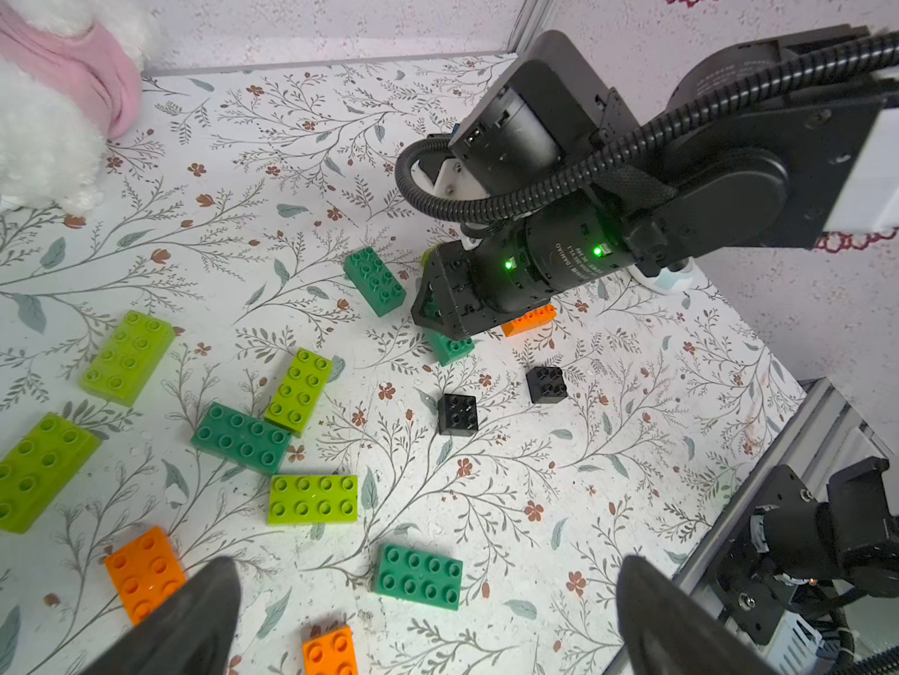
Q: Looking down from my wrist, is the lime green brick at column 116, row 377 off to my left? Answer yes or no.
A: yes
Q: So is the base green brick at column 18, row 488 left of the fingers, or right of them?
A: I'd say left.
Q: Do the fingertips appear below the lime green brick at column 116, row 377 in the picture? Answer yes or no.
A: Yes.
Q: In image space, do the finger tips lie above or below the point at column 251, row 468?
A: In the picture, the finger tips are below the point at column 251, row 468.
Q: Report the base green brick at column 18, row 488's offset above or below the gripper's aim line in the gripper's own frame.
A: The gripper should go 9.4 cm down.
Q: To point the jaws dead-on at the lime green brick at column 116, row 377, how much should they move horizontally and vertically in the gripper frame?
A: Go 22.9 cm left and 5.8 cm down.
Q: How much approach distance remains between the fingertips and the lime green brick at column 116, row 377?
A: I'd say 18.6 cm.
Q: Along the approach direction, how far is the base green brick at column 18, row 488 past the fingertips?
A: 12.0 cm or so.
